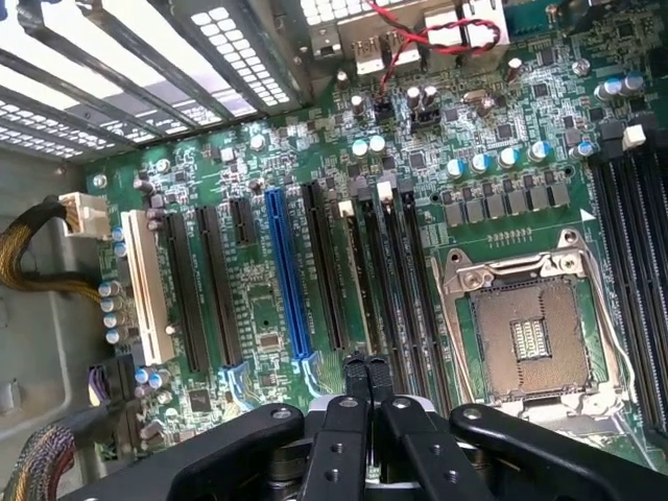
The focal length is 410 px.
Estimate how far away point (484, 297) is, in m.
0.21
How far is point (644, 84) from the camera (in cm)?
19.8
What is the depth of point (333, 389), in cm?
22.1
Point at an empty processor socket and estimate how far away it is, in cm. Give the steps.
Location: (528, 333)
Edge pixels: (520, 285), (542, 396)
Apparent size = √((542 − 520)² + (396 − 285)²) = 113 px
Real size ≈ 5.6 cm
Depth = focal length × real size / apparent size = 410 × 5.6 / 113 = 20.3 cm
